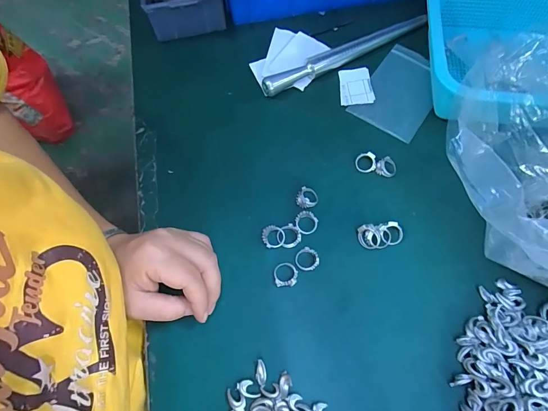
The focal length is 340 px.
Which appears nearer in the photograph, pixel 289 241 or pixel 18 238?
pixel 18 238

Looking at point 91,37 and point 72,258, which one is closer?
point 72,258

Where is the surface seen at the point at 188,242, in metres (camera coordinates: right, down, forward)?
(-0.071, 0.031, 0.279)

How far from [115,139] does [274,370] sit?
118.0cm

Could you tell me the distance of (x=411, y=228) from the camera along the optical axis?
1.105ft

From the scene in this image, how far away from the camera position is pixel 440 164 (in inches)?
14.08

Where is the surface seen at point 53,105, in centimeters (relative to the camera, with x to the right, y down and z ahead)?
(-81.6, -36.9, 124.2)

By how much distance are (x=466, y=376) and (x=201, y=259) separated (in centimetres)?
24.1

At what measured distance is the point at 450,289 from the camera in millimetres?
315

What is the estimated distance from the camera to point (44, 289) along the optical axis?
0.615 ft

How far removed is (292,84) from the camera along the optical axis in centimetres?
39.2

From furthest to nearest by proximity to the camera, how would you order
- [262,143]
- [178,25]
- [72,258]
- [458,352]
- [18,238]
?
[178,25] > [262,143] > [458,352] > [72,258] > [18,238]

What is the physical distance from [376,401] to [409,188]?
0.664ft

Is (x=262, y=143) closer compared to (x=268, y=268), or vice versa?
(x=268, y=268)

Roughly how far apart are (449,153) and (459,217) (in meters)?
0.15

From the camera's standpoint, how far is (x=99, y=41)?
5.080 feet

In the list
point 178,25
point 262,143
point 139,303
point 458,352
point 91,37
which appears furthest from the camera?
point 91,37

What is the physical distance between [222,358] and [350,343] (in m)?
0.11

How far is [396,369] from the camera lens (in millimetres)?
290

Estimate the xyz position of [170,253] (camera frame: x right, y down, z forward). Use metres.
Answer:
(-0.081, 0.038, 0.265)

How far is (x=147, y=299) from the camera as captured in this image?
0.27 m

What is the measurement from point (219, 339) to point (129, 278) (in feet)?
0.32

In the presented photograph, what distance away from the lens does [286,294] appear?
0.31 m
